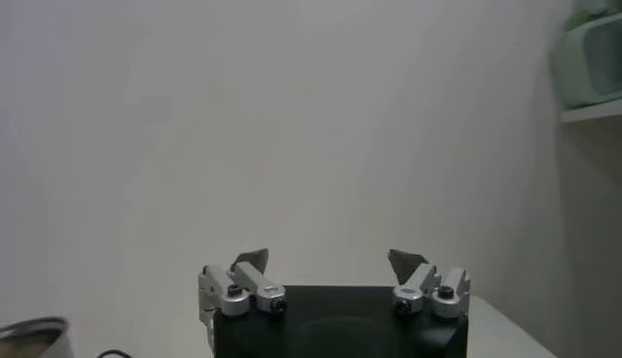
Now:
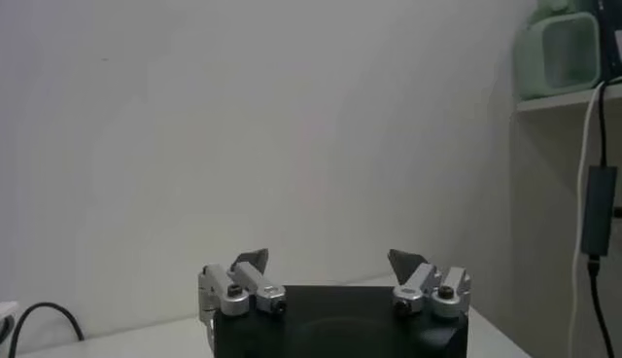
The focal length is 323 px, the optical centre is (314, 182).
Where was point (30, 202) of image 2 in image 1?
[92, 255]
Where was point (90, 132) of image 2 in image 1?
[140, 186]
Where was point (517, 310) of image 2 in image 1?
[585, 332]
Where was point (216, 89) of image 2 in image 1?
[251, 133]
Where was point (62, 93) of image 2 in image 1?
[113, 153]
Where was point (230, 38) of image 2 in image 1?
[261, 83]
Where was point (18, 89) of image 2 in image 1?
[77, 154]
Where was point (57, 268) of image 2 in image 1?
[119, 315]
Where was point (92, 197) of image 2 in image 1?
[145, 247]
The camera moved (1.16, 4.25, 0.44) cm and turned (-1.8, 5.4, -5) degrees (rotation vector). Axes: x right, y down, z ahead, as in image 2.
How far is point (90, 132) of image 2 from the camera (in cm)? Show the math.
Same point in image 1: (140, 186)
Lens distortion: small
Without the rotation = (140, 186) rotated by (1.8, -5.4, 5) degrees = (99, 158)
Shift in y = 158 - 132 = 26 px
Pixels from centre = 158 - 182 = -24 px
Depth = (focal length * move down - pixels from centre * move ahead) / shift = (323 * 4.25 - (-24) * 0.44) / 26 = (1372.75 - (-10.56)) / 26 = 1383.31 / 26 = 53.2 cm
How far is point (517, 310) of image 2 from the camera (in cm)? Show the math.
Same point in image 1: (585, 332)
Lens distortion: small
Without the rotation = (585, 332) rotated by (1.8, -5.4, 5) degrees = (521, 330)
Shift in y = 330 - 310 = 20 px
Pixels from centre = 330 - 182 = 148 px
Depth = (focal length * move down - pixels from centre * move ahead) / shift = (323 * 4.25 - 148 * 0.44) / 20 = (1372.75 - 65.12) / 20 = 1307.63 / 20 = 65.4 cm
